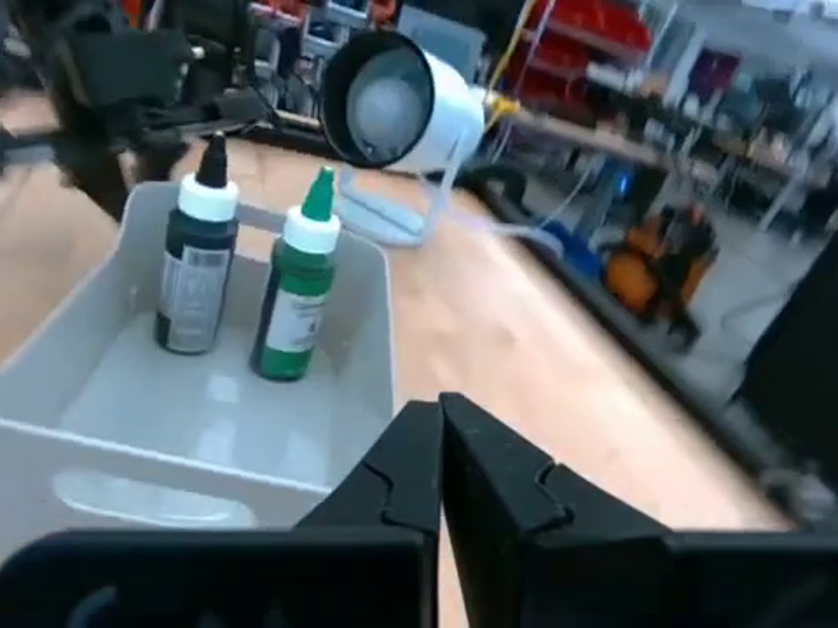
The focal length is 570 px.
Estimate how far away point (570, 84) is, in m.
4.065
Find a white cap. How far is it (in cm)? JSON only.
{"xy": [208, 203], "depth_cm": 27.1}
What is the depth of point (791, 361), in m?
2.276
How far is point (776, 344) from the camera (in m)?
2.389
